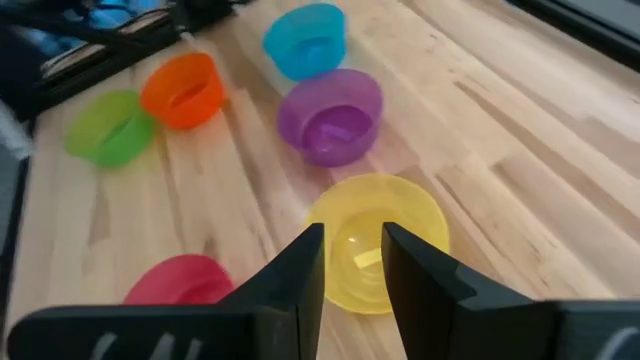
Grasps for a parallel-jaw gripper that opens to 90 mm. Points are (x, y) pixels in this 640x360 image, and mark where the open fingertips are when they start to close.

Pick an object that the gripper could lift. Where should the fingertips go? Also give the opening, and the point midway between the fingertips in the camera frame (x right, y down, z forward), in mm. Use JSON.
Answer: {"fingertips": [[379, 225], [406, 168]], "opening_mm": 66, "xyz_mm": [66, 14, 313]}

